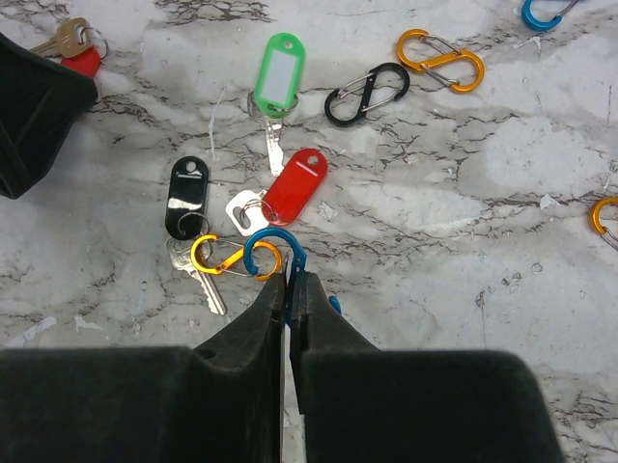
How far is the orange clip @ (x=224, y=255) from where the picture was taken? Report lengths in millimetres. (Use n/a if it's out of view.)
219

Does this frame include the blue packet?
no

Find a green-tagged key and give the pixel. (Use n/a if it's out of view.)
(x=278, y=76)

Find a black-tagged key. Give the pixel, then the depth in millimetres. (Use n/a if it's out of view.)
(x=185, y=198), 217 millimeters

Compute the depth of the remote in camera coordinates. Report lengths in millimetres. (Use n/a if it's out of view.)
n/a

